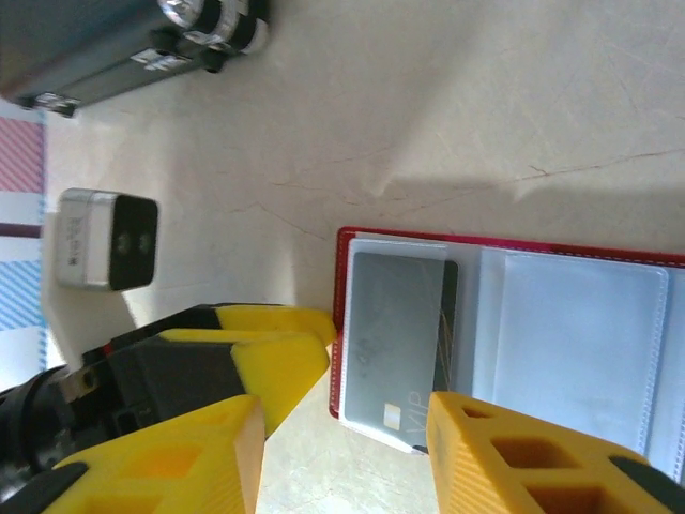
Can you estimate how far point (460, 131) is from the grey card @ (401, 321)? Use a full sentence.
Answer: The distance separating the grey card @ (401, 321) and point (460, 131) is roughly 8.9cm.
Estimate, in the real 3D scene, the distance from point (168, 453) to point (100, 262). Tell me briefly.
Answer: Between point (168, 453) and point (100, 262), the distance is 12.6cm.
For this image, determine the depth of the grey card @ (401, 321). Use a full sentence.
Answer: The estimated depth of the grey card @ (401, 321) from the camera is 19.2cm.
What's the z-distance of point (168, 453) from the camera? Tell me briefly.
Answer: From the viewpoint of this photo, point (168, 453) is 7.2cm away.
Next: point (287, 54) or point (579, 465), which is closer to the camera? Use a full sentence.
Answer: The nearer to the camera, of point (287, 54) and point (579, 465), is point (579, 465).
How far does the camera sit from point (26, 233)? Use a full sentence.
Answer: As far as I can tell, point (26, 233) is 53.3cm from the camera.
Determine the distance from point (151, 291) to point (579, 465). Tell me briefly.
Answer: The Euclidean distance from point (151, 291) to point (579, 465) measures 34.3cm.
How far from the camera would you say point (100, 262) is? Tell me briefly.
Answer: Point (100, 262) appears at a camera distance of 17.3cm.
